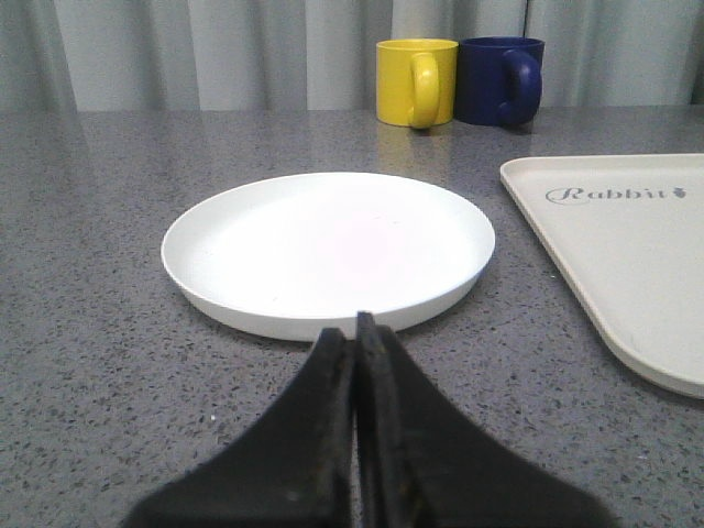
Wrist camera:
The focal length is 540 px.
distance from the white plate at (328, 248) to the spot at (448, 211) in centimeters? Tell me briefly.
Estimated: 8.1 cm.

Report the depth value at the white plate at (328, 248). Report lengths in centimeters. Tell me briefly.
The depth is 33.3 cm.

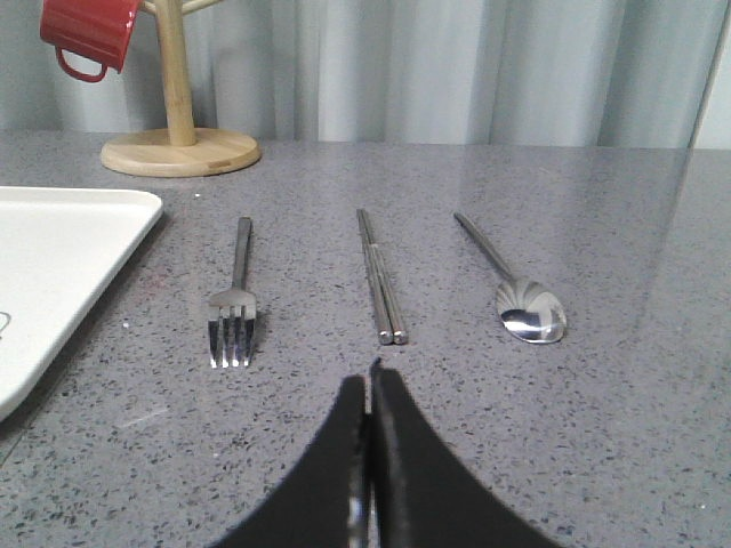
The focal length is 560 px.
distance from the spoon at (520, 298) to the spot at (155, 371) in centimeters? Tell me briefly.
Estimated: 19.4 cm.

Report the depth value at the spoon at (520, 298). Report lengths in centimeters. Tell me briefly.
The depth is 31.7 cm.

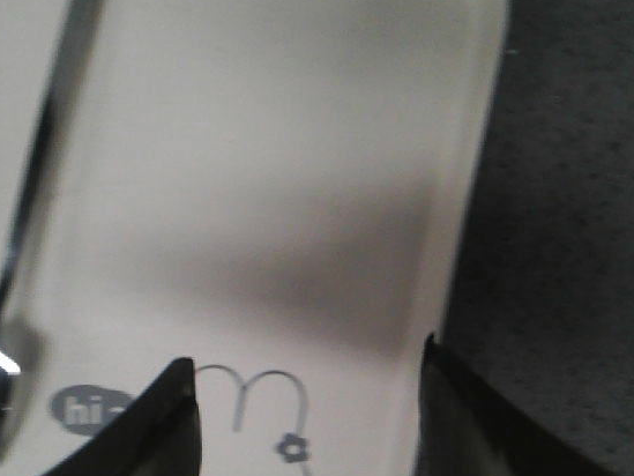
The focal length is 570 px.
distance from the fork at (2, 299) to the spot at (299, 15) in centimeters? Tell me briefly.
Estimated: 14.0 cm.

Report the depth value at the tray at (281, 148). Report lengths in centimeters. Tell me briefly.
The depth is 19.7 cm.

